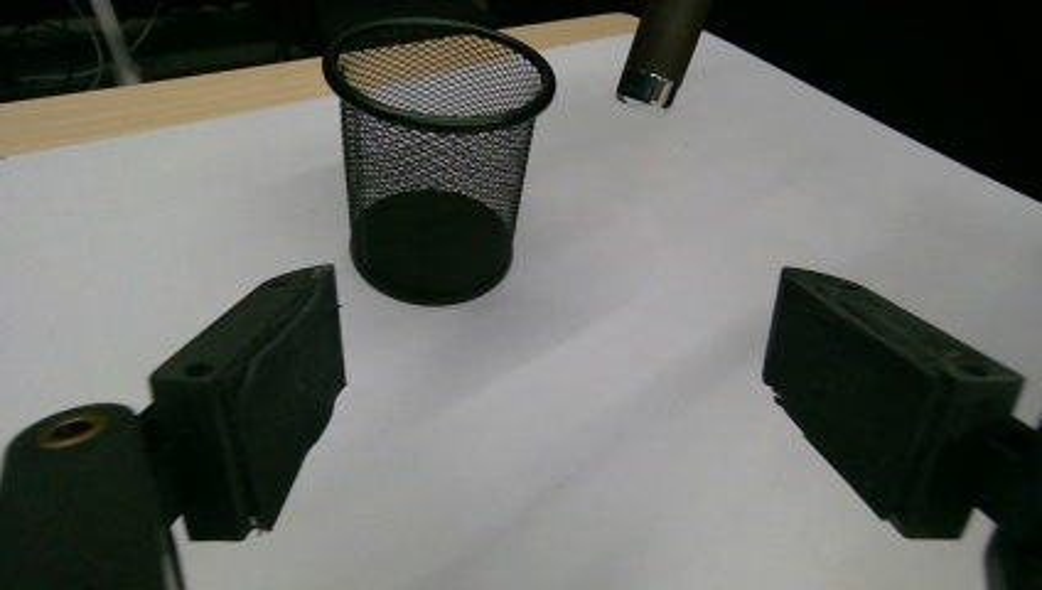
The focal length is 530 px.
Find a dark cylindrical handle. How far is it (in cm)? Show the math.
Position in the image: (674, 40)
Opposite edges: (634, 38), (689, 59)
Apparent size = sqrt((689 - 634)^2 + (59 - 38)^2) = 59 px
True size: about 1.8 cm
Distance = focal length * true size / apparent size = 530 * 1.8 / 59 = 16.2 cm
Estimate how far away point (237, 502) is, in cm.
6.9
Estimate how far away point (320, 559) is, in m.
0.17
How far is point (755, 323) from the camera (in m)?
0.28
